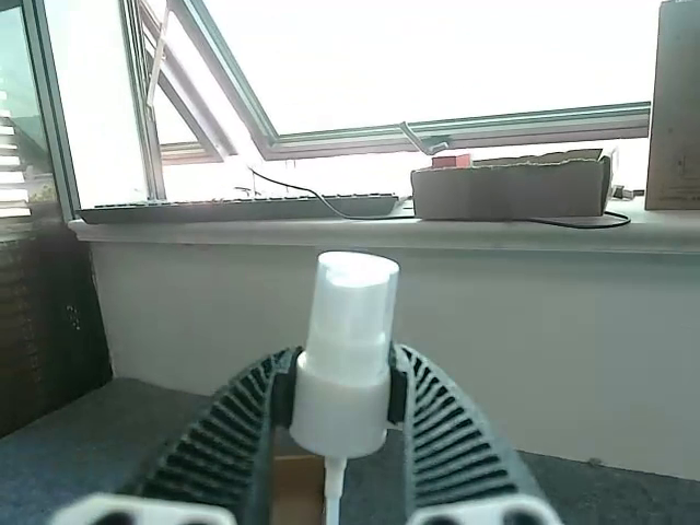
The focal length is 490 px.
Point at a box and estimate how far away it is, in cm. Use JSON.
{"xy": [552, 185], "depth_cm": 44.9}
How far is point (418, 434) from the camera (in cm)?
9.6
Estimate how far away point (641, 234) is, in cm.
43.0
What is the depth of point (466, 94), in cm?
115.6
